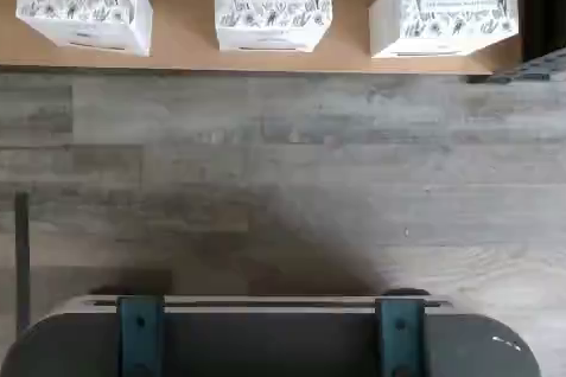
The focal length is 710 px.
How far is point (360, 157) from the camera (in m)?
0.989
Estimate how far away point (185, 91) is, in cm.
99.5
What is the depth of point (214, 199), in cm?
99.7
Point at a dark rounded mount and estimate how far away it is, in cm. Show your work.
Pixel: (269, 365)
Endpoints: (2, 362), (536, 362)
Span in the image = 536 − 2 = 534 px
Real span ≈ 50.4 cm
Distance = focal length × real span ÷ span in the image = 710 × 50.4 ÷ 534 = 67.0 cm
